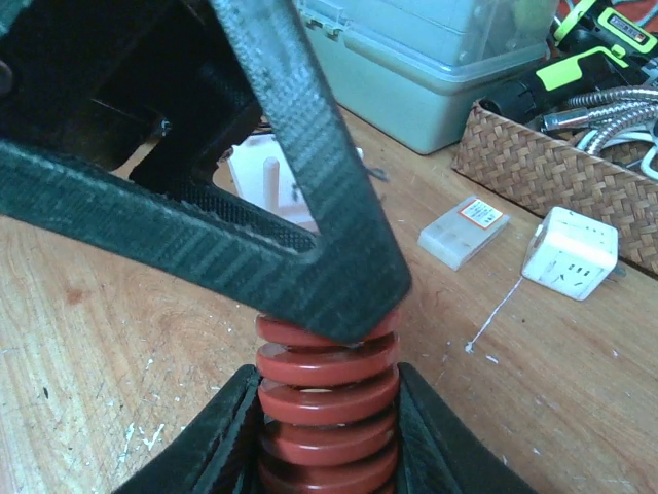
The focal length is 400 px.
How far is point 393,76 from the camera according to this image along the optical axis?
0.47 m

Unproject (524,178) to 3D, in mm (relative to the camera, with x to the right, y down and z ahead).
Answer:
(215, -71, 428)

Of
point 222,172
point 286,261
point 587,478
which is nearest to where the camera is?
point 286,261

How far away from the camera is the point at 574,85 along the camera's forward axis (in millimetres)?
430

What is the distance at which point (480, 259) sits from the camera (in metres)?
0.39

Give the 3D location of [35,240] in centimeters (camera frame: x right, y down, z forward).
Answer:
(-25.4, -0.4, 34.5)

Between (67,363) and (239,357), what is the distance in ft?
0.38

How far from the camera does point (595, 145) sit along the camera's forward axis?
0.39m

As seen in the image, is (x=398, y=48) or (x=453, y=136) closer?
(x=398, y=48)

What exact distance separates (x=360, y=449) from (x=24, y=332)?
0.31 metres

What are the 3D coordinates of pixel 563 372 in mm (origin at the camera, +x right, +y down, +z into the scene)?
(187, 100, 311)

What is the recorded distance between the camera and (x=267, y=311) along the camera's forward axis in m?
0.06

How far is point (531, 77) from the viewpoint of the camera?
42.4 centimetres

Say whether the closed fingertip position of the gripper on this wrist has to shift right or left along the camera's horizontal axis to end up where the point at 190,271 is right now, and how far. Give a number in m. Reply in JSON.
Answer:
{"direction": "left", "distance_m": 0.021}

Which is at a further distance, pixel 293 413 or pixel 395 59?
pixel 395 59

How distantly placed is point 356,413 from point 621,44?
1.769ft

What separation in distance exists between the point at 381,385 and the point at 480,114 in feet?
1.40

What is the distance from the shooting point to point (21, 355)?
27.2 centimetres

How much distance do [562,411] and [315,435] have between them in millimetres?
290

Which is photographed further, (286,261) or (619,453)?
(619,453)

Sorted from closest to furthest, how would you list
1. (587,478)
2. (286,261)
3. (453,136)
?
(286,261)
(587,478)
(453,136)

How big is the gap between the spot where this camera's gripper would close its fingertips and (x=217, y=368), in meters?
0.21

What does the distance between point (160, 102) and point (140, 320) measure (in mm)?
230

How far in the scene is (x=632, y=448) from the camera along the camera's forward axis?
0.27 m

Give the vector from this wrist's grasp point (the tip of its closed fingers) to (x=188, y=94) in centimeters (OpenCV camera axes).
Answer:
(-4.1, -7.7, 2.1)

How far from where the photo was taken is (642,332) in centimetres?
34.6

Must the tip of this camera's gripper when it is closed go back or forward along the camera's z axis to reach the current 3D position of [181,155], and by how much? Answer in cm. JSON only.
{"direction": "forward", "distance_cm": 2.3}
